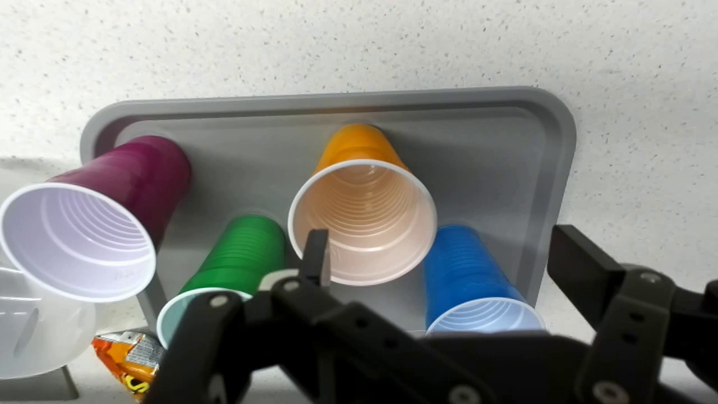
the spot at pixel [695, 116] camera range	35 cm
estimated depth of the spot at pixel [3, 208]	24 cm
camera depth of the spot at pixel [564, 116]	34 cm
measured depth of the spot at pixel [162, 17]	30 cm
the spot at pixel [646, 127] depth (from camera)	36 cm
